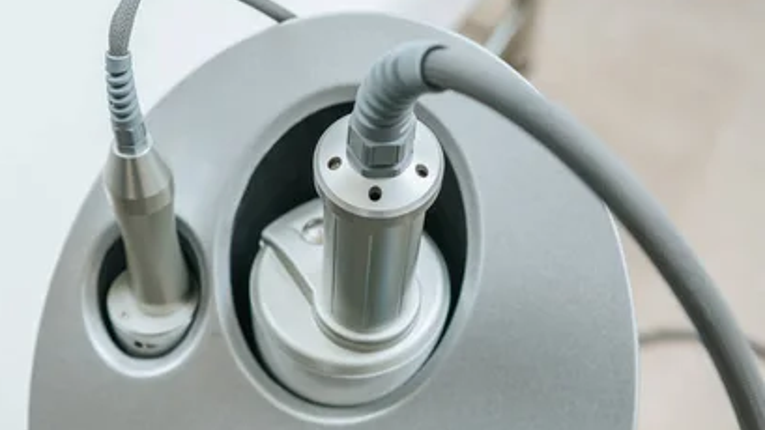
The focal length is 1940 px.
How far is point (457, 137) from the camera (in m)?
1.03
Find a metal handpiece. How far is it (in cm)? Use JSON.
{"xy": [148, 229], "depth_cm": 101.6}
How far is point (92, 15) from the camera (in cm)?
143.0
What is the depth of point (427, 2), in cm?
144.0
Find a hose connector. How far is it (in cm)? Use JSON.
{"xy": [388, 113], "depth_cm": 89.7}
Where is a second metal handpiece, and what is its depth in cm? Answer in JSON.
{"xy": [144, 232], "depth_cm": 101.7}
